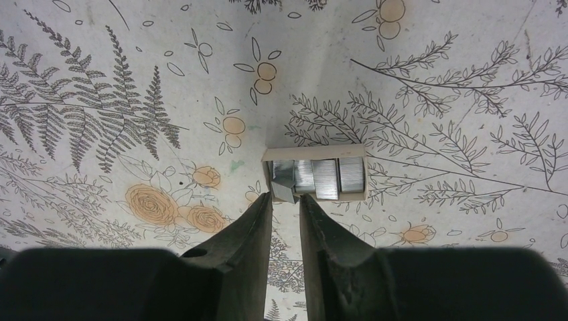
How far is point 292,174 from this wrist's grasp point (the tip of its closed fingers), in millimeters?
16

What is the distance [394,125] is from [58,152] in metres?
0.216

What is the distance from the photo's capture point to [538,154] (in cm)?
14.3

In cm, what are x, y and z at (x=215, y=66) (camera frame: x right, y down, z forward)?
(-3.6, -4.9, 14.5)

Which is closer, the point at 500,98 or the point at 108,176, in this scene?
the point at 500,98

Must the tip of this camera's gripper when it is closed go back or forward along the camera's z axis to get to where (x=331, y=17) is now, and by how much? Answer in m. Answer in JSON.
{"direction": "back", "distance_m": 0.025}

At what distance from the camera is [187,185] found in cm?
19.3

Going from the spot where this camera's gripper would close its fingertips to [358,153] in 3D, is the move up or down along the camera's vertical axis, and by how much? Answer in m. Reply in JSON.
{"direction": "up", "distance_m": 0.024}

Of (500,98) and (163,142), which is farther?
(163,142)

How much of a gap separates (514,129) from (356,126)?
7.5cm

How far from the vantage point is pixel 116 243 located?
243 millimetres

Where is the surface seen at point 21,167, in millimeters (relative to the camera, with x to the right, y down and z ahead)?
(-194, 3, 209)

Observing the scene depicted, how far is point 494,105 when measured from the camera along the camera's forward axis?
134 millimetres

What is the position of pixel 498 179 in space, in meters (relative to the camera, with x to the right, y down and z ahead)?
(0.114, 0.009, 0.155)

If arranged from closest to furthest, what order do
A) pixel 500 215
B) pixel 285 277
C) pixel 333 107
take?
pixel 333 107 → pixel 500 215 → pixel 285 277

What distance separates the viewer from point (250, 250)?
0.254 feet

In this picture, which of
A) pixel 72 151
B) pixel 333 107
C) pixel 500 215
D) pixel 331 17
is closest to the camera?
pixel 331 17

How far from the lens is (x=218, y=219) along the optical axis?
207mm

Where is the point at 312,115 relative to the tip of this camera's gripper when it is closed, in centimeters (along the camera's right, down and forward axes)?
(1.4, -4.4, 0.2)

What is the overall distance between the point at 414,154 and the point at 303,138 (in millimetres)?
60

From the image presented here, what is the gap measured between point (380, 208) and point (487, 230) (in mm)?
66

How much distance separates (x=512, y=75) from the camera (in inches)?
4.95

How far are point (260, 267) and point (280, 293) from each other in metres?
0.166

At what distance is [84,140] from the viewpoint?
0.185 meters

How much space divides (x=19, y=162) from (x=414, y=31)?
267 millimetres

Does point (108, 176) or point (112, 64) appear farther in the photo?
point (108, 176)

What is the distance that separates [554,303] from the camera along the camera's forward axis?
0.096ft
